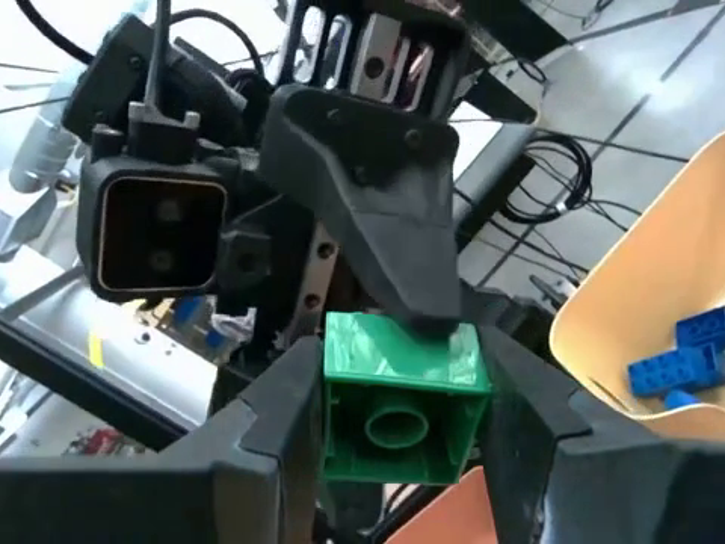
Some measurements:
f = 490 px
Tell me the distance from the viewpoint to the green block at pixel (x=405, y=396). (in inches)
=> 3.8
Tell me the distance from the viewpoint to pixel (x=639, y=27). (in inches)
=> 124.6
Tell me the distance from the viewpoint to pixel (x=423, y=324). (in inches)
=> 3.8
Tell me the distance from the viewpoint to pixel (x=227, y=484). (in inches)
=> 1.6
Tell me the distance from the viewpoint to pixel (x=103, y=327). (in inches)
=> 155.1
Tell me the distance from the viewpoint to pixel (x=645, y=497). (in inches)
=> 1.8
